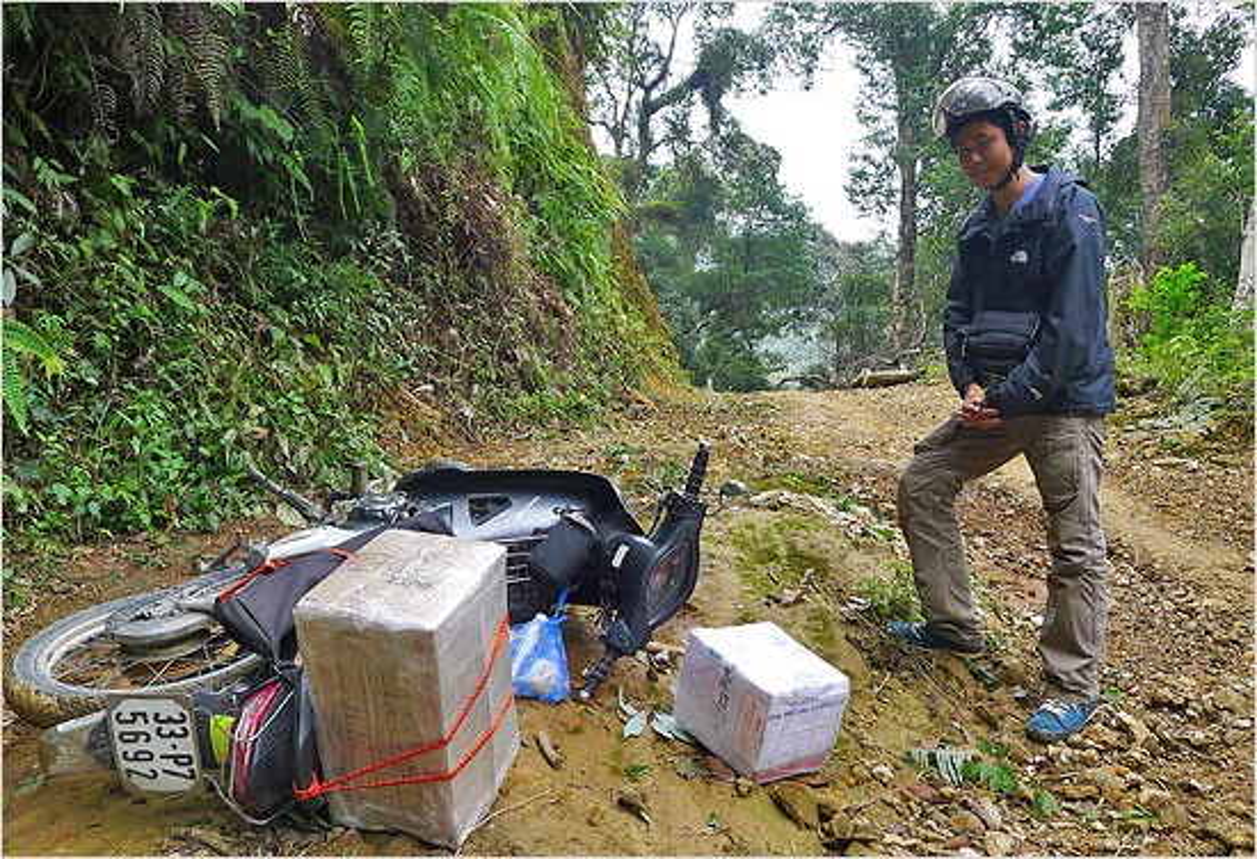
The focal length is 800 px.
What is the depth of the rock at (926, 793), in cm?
257.5
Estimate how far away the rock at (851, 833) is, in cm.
229.3
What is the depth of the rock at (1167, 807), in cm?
259.4
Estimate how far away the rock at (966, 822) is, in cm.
244.9
